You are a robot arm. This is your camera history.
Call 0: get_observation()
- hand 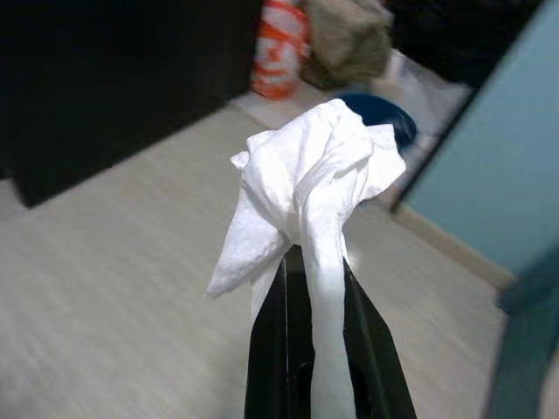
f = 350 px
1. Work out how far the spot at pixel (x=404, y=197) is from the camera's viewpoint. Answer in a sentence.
The estimated depth of the spot at pixel (x=404, y=197) from the camera is 116.4 centimeters.
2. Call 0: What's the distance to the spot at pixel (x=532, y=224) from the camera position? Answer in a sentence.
Looking through the camera, the spot at pixel (x=532, y=224) is about 96.9 centimeters away.
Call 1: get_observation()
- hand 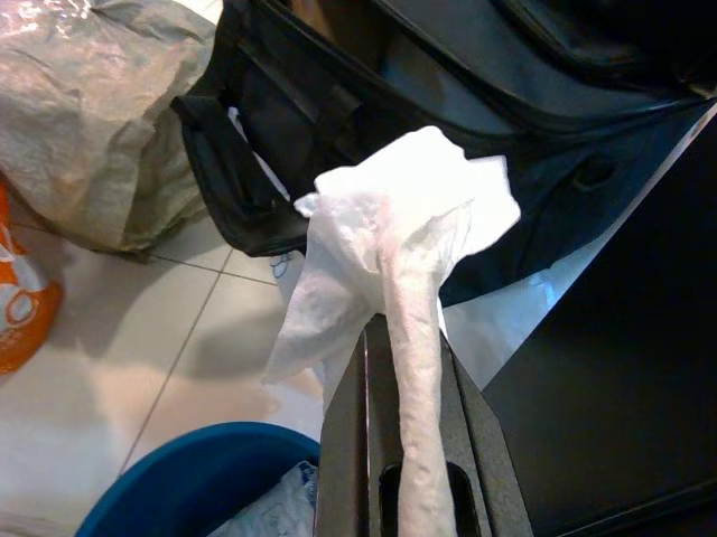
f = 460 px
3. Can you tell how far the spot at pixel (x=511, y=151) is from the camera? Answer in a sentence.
The spot at pixel (x=511, y=151) appears at a camera distance of 31.7 centimeters.
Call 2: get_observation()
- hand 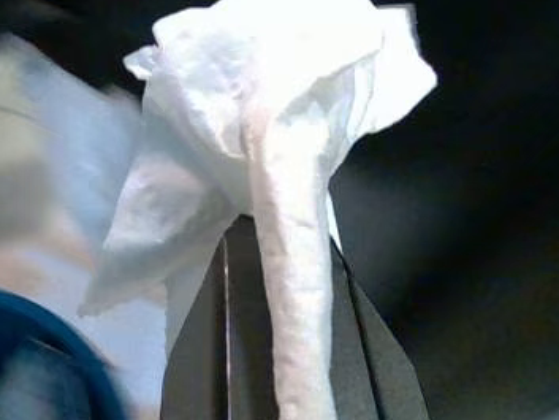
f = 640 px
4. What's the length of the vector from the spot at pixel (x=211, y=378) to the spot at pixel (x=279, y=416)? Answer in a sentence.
The distance of the spot at pixel (x=211, y=378) from the spot at pixel (x=279, y=416) is about 0.9 centimeters.
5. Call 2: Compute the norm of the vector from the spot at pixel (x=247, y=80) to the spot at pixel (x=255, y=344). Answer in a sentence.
The distance separating the spot at pixel (x=247, y=80) and the spot at pixel (x=255, y=344) is roughly 4.4 centimeters.
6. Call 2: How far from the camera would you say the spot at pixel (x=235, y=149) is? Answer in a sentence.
The depth of the spot at pixel (x=235, y=149) is 9.9 centimeters.
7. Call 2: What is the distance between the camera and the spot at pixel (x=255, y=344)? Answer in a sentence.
The spot at pixel (x=255, y=344) appears at a camera distance of 7.8 centimeters.
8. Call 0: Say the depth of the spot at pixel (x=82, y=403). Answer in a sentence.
Looking through the camera, the spot at pixel (x=82, y=403) is about 69.8 centimeters away.
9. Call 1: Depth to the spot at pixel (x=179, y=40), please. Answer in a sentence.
Measured from the camera, the spot at pixel (x=179, y=40) is 93.4 centimeters away.
